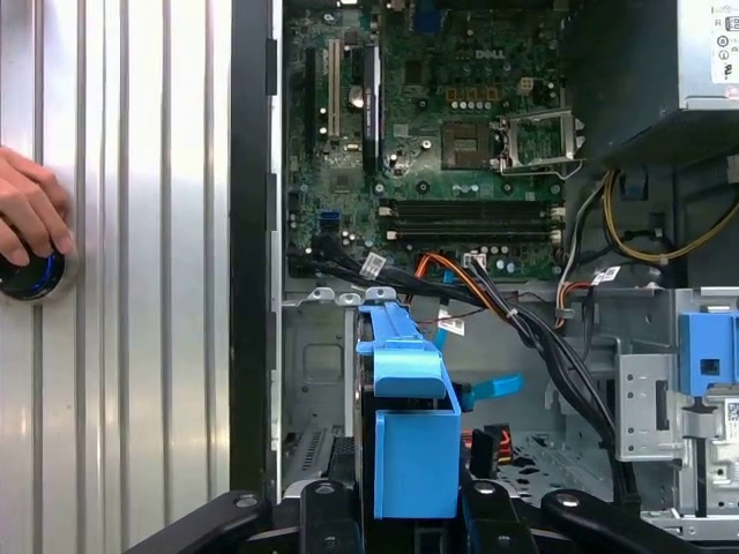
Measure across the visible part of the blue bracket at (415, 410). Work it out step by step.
Real size ≈ 2.1 cm
Opposite edges: (375, 414), (459, 406)
Size in pixels = sqrt((459 - 375)^2 + (414 - 406)^2) = 84 px
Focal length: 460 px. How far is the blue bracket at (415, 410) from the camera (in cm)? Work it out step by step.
Distance = focal length * real size / size in pixels = 460 * 2.1 / 84 = 11.5 cm
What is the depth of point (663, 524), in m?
0.26
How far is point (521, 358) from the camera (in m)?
0.42
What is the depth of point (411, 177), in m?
0.41
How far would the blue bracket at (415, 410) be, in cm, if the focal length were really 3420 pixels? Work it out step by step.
Distance = focal length * real size / size in pixels = 3420 * 2.1 / 84 = 85.5 cm
